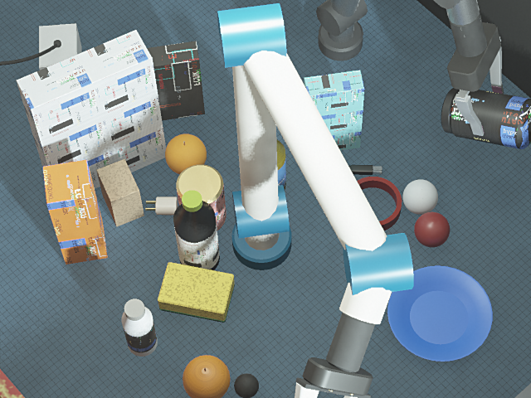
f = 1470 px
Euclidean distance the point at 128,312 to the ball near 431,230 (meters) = 0.50
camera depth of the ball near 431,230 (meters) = 2.32
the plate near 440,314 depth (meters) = 2.30
